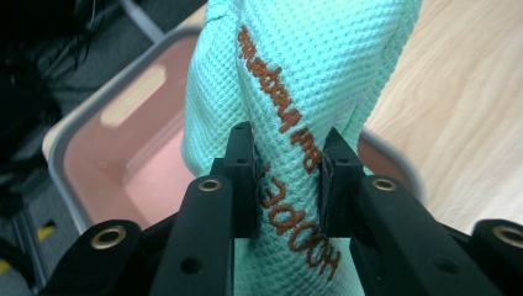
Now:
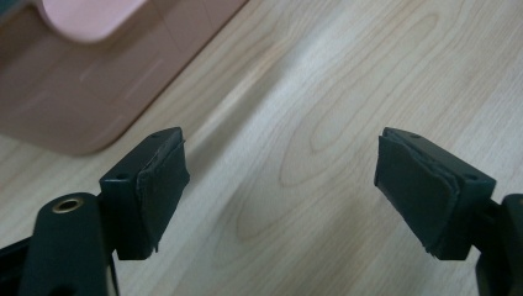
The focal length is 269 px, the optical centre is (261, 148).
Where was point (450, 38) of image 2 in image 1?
out of view
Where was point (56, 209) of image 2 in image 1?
on the gripper
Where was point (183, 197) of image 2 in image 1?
out of view
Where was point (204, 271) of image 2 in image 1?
out of view
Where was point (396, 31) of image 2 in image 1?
out of view
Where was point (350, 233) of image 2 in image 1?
out of view
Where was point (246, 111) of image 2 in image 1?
out of view
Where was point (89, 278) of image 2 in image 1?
on the gripper
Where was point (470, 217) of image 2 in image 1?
on the gripper
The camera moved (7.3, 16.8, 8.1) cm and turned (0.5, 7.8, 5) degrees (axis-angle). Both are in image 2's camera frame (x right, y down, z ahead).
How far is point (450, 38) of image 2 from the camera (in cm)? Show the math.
Same point in image 1: out of view, so can't triangulate
Estimated depth ≈ 13.8 cm
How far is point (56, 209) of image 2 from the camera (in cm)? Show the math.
Same point in image 1: it moves with the camera, so can't triangulate
Estimated depth ≈ 6.5 cm
